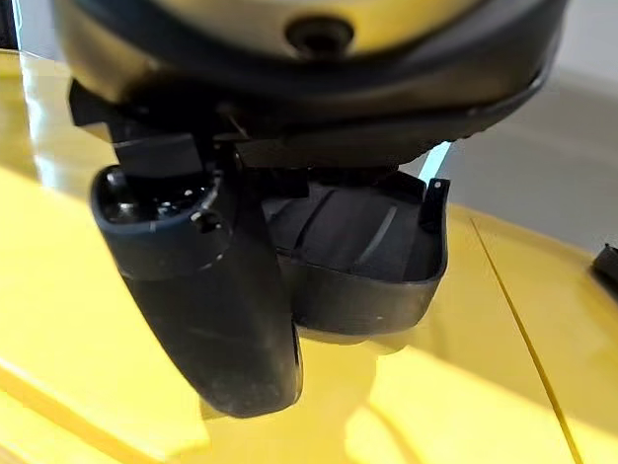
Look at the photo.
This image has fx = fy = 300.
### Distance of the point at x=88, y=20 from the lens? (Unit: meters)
0.044m

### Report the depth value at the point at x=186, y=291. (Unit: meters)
0.064m

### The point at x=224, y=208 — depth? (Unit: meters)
0.060m

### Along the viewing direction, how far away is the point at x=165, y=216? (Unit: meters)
0.058m

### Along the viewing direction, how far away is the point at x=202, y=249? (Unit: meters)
0.060m

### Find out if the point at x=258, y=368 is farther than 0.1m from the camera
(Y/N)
N

